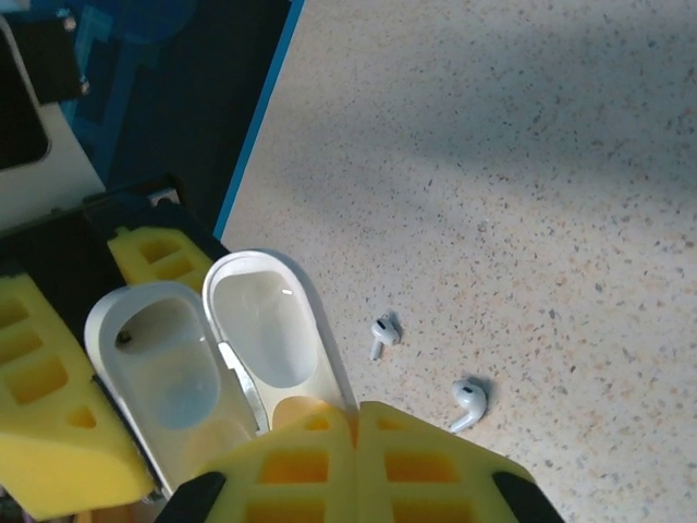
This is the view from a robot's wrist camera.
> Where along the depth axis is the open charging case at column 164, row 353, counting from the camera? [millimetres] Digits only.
91
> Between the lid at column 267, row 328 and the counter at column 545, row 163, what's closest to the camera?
lid
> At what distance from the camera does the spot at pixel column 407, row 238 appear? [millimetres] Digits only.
324
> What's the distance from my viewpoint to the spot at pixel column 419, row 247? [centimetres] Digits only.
31.1
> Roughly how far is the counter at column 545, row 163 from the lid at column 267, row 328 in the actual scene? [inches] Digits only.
8.4
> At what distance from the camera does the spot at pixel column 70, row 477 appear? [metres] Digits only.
0.086
